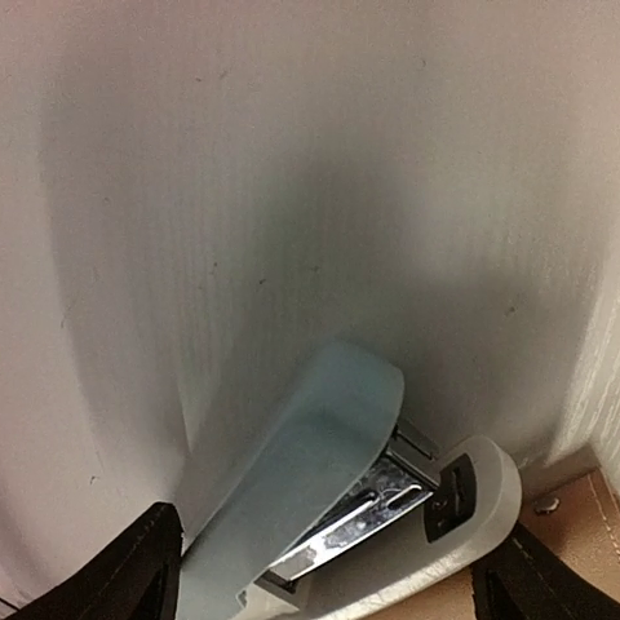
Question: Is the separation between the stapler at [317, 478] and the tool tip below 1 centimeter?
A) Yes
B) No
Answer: B

